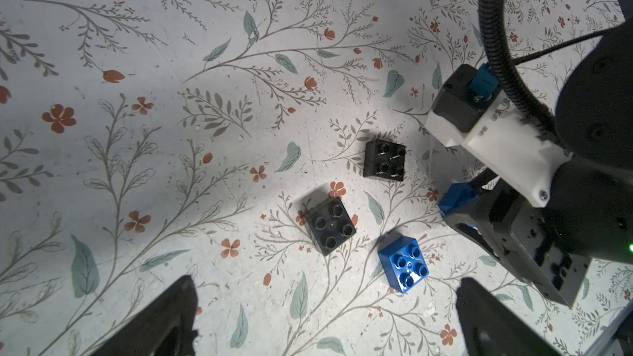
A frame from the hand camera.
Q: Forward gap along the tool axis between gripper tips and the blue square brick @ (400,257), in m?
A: 0.086 meters.
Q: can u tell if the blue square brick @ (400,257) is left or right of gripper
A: Right.
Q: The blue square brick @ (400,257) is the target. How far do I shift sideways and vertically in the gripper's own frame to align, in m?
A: Right by 0.055 meters; down by 0.083 meters.
